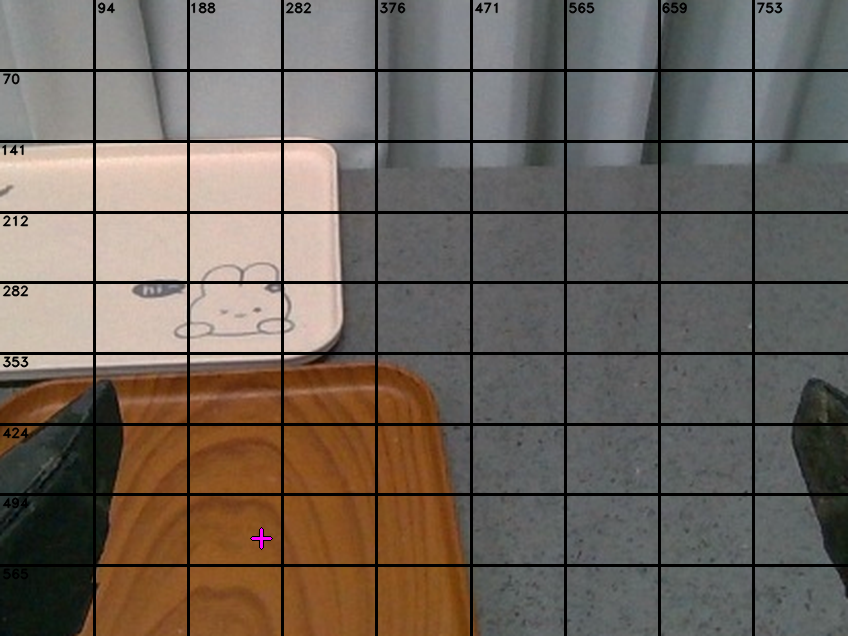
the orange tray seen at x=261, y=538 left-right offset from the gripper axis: Left by 0.057 metres
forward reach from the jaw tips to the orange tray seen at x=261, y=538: 0.160 metres
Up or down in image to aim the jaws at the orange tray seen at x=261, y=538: Down
